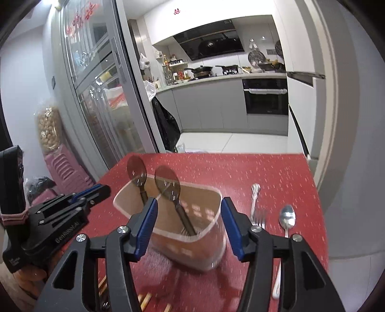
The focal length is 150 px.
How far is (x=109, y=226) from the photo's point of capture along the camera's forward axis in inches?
12.69

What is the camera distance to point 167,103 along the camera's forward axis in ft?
7.107

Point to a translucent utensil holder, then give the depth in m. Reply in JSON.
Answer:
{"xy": [204, 242], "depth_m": 0.138}

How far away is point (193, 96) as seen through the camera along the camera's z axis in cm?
189.5

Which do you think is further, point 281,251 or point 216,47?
point 216,47

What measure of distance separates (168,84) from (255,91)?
1.406 m

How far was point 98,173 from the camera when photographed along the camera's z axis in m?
1.108

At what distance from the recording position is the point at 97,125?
0.878 m

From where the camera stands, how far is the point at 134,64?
18.21 inches

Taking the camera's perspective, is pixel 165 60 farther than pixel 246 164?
Yes

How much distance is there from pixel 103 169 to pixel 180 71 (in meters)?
1.946

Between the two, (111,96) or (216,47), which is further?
(216,47)

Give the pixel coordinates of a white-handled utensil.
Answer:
(277, 281)

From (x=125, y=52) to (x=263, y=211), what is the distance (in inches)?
26.90

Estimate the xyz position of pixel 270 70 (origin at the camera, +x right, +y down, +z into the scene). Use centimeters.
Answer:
(97.4, -110.8, 129.2)

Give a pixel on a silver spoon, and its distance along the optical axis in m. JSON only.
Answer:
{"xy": [286, 217], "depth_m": 0.224}

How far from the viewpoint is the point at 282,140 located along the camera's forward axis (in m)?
1.506

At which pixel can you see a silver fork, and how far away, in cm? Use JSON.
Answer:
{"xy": [255, 189], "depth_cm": 31.9}

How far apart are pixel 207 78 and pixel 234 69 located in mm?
407

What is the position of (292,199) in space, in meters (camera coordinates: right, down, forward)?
(0.231, 0.078, 0.262)

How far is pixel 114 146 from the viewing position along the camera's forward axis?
823 mm
